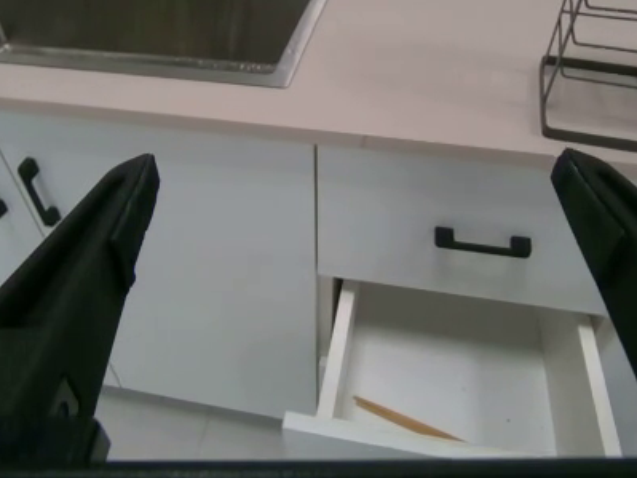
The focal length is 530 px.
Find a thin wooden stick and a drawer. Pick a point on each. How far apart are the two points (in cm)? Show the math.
Thin wooden stick: at (379, 410), depth ≈ 70.6 cm
Drawer: at (478, 365), depth ≈ 75.2 cm
Difference across the image ≈ 15.4 cm
Depth difference = 75.2 − 70.6 = 4.6 cm
Distance = √(difference across the image² + depth difference²) = √(15.4² + 4.6²) = 16.1 cm
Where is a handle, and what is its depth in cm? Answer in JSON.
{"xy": [521, 245], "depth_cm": 55.0}
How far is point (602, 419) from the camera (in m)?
0.567
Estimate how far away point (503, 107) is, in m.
0.520
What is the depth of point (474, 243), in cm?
57.1
